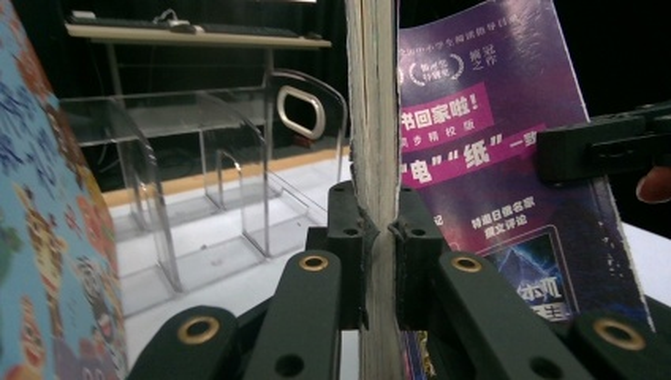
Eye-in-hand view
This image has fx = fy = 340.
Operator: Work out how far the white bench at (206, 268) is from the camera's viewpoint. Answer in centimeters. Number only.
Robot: 29.7
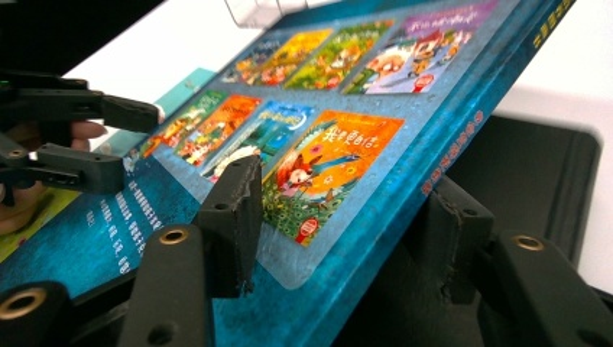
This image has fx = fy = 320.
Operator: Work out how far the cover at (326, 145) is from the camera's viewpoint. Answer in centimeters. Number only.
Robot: 10.8
